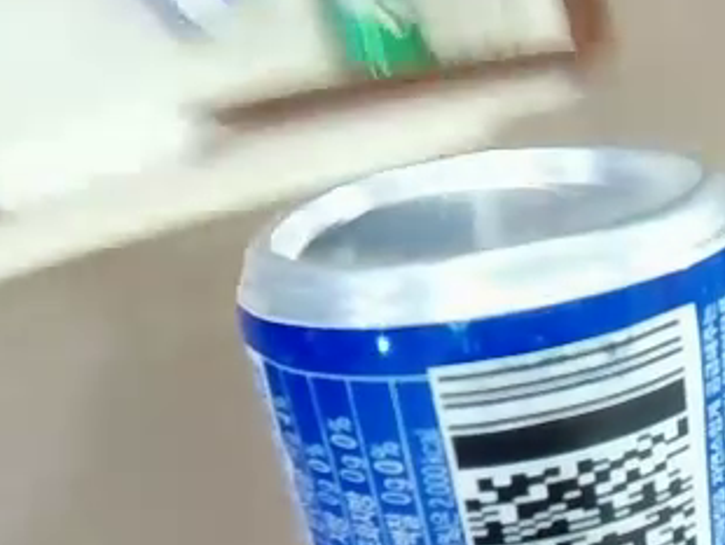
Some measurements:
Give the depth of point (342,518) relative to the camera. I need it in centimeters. 8.6 centimeters
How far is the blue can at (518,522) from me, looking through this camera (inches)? 3.0 inches
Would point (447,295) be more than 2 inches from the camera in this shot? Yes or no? yes
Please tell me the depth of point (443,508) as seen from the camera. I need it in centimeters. 7.9 centimeters
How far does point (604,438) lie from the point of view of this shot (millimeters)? 75 millimeters
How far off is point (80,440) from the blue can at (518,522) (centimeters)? 41.7 centimeters
